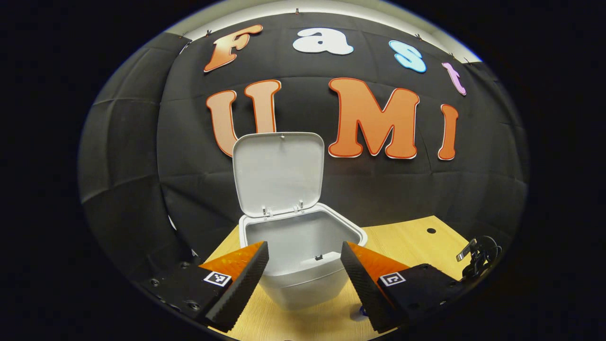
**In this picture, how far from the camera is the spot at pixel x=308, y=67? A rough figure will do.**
about 16 inches

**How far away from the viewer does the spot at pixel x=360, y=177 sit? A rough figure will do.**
about 22 inches

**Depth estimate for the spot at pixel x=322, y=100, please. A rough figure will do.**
about 18 inches

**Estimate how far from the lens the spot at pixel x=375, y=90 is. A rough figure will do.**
about 16 inches

